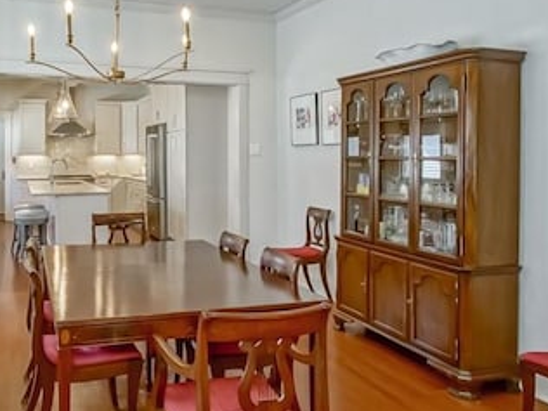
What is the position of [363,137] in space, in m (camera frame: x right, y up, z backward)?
(0.65, 0.52, -4.24)

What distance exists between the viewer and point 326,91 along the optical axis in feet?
16.8

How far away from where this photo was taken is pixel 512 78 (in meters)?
3.32

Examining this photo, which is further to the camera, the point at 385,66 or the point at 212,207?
the point at 212,207

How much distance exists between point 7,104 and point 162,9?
5798 mm

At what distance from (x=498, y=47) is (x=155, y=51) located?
3.17 metres

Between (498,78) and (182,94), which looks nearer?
(498,78)

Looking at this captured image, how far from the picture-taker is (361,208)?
4.33m

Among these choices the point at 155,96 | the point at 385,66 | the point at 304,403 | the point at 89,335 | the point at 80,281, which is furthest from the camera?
the point at 155,96

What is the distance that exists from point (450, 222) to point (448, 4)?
4.87 ft

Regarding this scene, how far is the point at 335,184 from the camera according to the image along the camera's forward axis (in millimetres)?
5050

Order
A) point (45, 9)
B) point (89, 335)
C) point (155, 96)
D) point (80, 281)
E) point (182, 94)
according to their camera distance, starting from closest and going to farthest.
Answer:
1. point (89, 335)
2. point (80, 281)
3. point (45, 9)
4. point (182, 94)
5. point (155, 96)

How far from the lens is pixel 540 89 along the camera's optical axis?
10.7 ft

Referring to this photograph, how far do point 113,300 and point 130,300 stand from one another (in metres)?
0.07

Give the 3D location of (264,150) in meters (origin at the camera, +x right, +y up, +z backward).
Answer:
(-0.12, 0.60, -5.94)

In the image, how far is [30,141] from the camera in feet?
30.9

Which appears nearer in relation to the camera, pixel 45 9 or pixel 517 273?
pixel 517 273

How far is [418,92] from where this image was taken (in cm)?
359

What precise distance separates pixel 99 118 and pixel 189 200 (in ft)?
13.6

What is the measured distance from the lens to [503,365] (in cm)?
351

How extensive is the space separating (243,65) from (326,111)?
1.20m

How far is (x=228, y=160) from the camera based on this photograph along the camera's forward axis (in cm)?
630

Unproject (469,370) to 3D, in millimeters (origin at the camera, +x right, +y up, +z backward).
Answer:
(1064, -906, -3397)
